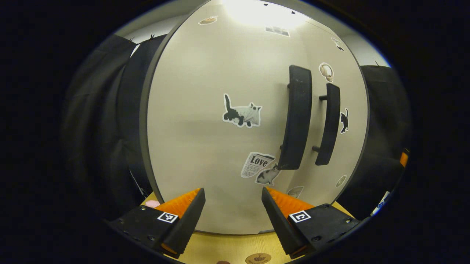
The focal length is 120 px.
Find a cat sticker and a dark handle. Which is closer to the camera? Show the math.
Cat sticker: at (242, 116), depth ~ 15.9 cm
Dark handle: at (299, 110), depth ~ 11.7 cm
Depths: 11.7 < 15.9
Closer: dark handle
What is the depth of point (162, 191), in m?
0.181
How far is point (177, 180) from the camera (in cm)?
17.6
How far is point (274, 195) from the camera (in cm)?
11.7
